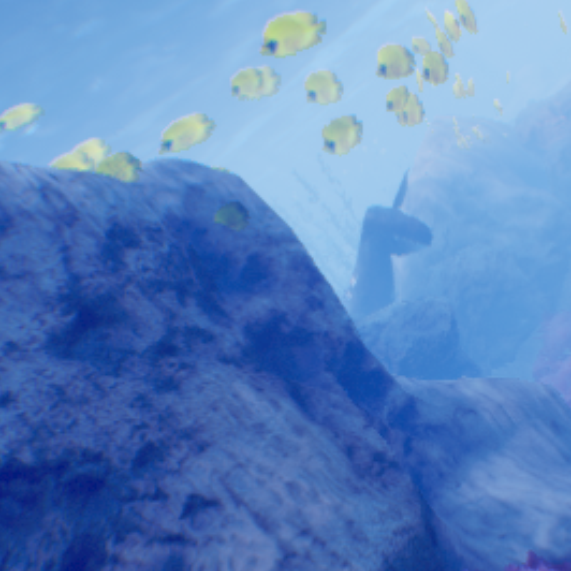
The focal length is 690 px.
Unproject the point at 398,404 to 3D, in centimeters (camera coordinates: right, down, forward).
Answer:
(167, 174, 968)

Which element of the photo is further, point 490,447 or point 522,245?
point 522,245

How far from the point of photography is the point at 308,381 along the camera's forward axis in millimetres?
8217

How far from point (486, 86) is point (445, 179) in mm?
48325

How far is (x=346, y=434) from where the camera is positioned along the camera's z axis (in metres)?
7.21

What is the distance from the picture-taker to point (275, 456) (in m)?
6.43

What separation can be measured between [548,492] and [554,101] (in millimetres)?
20410

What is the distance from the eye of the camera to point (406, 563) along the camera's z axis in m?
5.92

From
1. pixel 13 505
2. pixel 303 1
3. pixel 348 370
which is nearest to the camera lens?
pixel 13 505

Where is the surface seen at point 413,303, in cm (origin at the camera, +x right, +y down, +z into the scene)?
(316, 48, 1634)

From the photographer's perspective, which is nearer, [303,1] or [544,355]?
[544,355]

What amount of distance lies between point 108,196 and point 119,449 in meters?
2.54

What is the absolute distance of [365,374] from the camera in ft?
31.4

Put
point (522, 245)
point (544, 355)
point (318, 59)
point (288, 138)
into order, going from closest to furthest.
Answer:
point (544, 355), point (522, 245), point (318, 59), point (288, 138)

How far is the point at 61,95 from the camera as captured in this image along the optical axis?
25.1 metres

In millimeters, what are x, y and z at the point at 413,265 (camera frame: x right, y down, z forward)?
(4440, -616, 23069)

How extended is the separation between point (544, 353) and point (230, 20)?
1773 centimetres

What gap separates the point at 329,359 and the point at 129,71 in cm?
2061

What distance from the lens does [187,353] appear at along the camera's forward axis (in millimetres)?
6940

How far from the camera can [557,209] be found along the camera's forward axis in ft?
73.1

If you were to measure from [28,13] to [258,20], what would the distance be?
12642 mm

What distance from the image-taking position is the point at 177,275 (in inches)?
290
